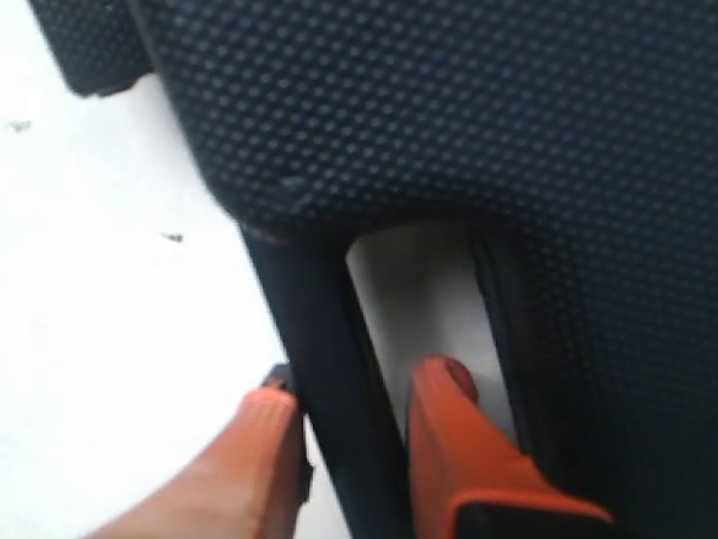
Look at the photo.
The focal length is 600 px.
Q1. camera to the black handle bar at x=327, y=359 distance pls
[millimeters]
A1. 101 mm

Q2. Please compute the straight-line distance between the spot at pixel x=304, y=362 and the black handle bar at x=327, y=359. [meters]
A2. 0.004 m

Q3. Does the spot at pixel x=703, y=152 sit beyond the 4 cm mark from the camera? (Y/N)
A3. Y

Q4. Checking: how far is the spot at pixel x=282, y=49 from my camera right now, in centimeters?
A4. 7.8 cm

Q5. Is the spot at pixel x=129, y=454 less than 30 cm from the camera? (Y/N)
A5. Y

